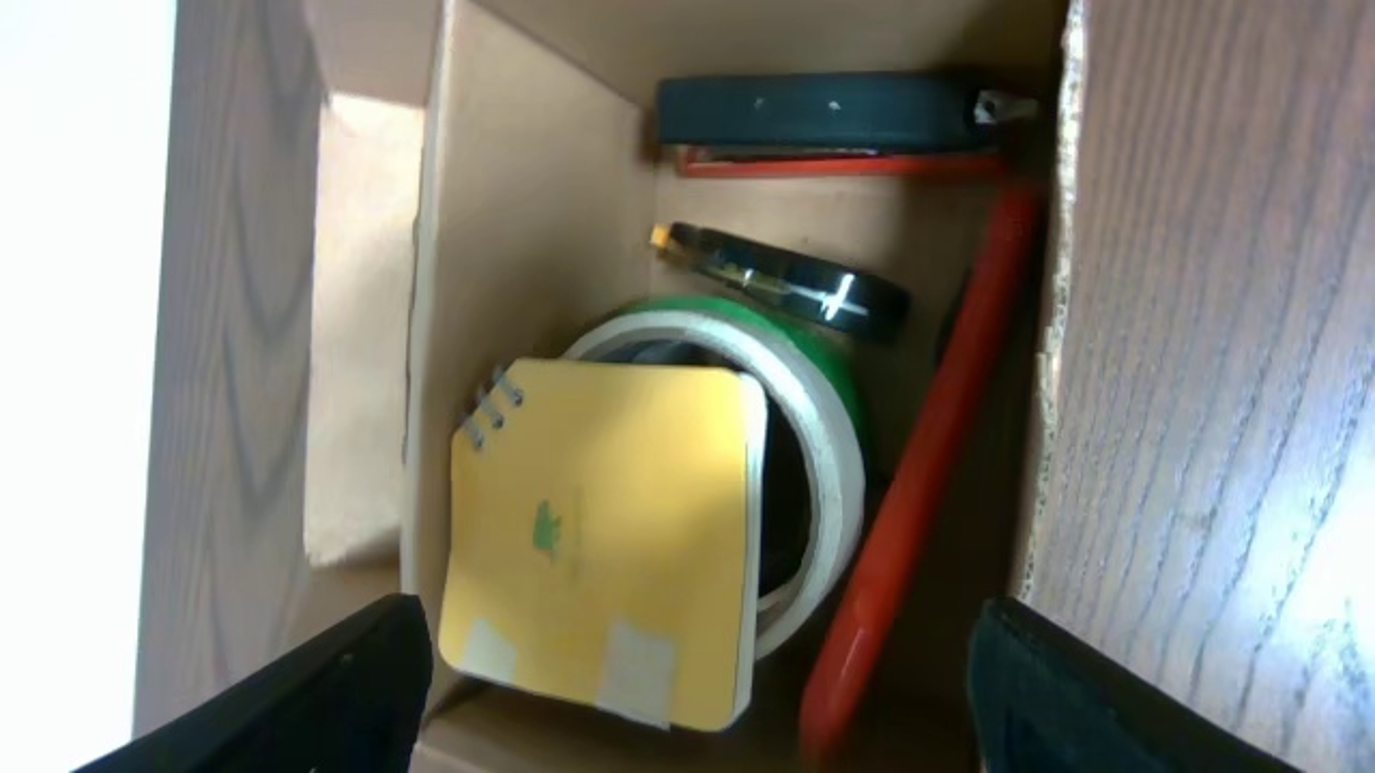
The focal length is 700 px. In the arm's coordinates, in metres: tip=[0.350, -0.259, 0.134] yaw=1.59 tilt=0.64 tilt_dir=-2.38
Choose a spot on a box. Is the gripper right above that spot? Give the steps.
Box: pixel (551, 185)
Spot straight below the gripper: (819, 543)
Error right in the image ≈ -0.086 m
Error up in the image ≈ 0.093 m
Image right, in the arm's axes = (cos(yaw), sin(yaw)) = (cos(1.59), sin(1.59)) = (-0.019, 1.000)
Image up, in the arm's axes = (-sin(yaw), cos(yaw)) = (-1.000, -0.019)
Move = error right · image right + error up · image up = -0.086 · (-0.019, 1.000) + 0.093 · (-1.000, -0.019) = (-0.091, -0.088) m
Target = tip + move = (0.350, -0.259) + (-0.091, -0.088) = (0.259, -0.347) m
Length of the move = √((-0.091)² + (-0.088)²) = 0.127 m
Lined up (within 0.02 m)? 0.127 ≥ 0.02, so no
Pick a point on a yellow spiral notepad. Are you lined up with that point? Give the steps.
Yellow spiral notepad: pixel (609, 451)
Spot straight below the gripper: (819, 543)
Error right in the image ≈ -0.044 m
Error up in the image ≈ 0.019 m
Image right, in the arm's axes = (cos(yaw), sin(yaw)) = (cos(1.59), sin(1.59)) = (-0.019, 1.000)
Image up, in the arm's axes = (-sin(yaw), cos(yaw)) = (-1.000, -0.019)
Move = error right · image right + error up · image up = -0.044 · (-0.019, 1.000) + 0.019 · (-1.000, -0.019) = (-0.018, -0.044) m
Target = tip + move = (0.350, -0.259) + (-0.018, -0.044) = (0.332, -0.303) m
Length of the move = √((-0.018)² + (-0.044)²) = 0.048 m
Lined up (within 0.02 m)? 0.048 ≥ 0.02, so no
